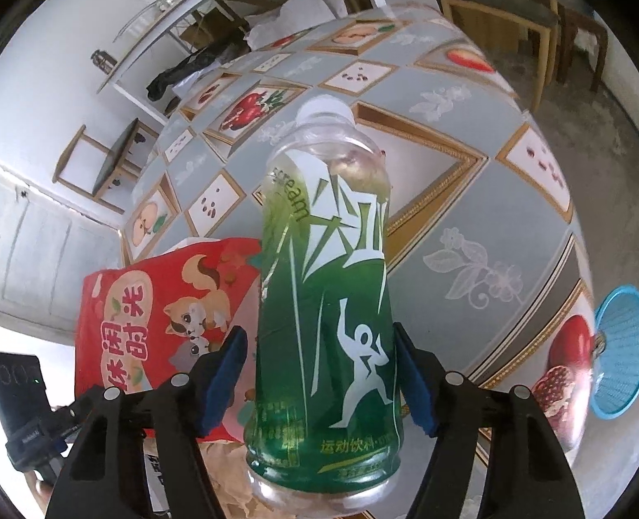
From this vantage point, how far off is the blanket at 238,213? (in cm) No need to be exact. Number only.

No blanket visible

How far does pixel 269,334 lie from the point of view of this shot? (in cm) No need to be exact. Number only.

9

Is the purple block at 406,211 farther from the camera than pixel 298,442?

Not visible

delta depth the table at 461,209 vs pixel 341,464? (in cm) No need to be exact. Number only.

7

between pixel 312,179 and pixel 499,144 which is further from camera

pixel 499,144

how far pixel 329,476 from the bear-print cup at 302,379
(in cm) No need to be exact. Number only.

Not in this picture

